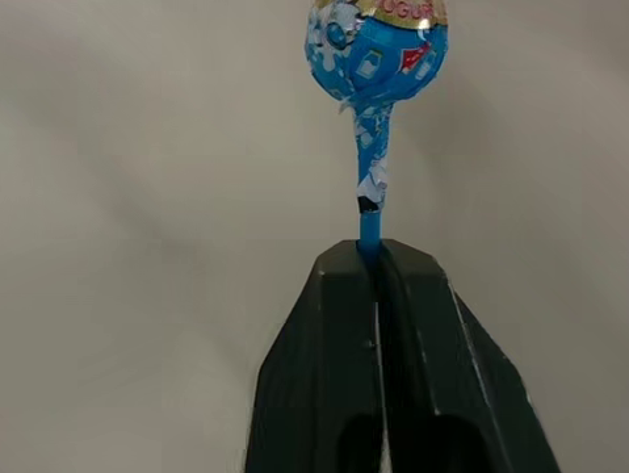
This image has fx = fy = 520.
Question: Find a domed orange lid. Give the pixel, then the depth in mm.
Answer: I can't tell, because I don't see any domed orange lid.

